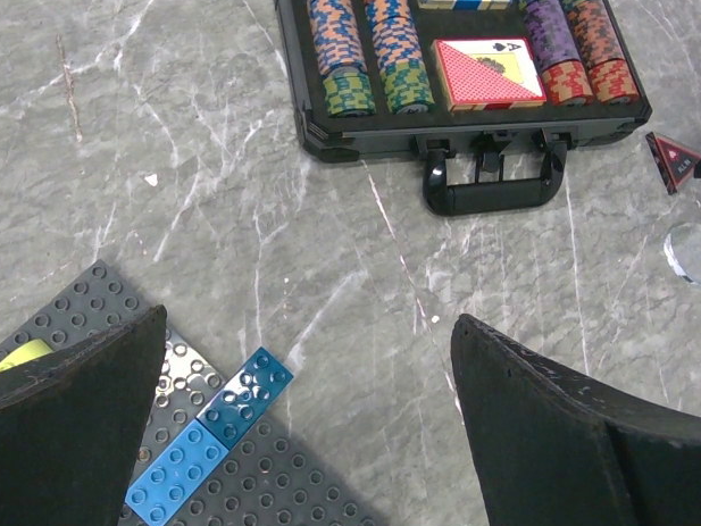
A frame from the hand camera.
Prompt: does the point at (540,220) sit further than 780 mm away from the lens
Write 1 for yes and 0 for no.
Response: 0

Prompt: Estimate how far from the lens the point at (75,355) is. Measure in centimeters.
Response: About 10.3 cm.

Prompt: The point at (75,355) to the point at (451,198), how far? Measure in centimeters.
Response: Close to 36.2 cm.

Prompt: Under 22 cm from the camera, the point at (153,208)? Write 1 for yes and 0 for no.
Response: 0

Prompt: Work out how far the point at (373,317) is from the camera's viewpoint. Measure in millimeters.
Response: 401 mm or so.

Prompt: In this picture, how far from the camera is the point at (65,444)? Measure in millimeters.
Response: 91 mm from the camera.

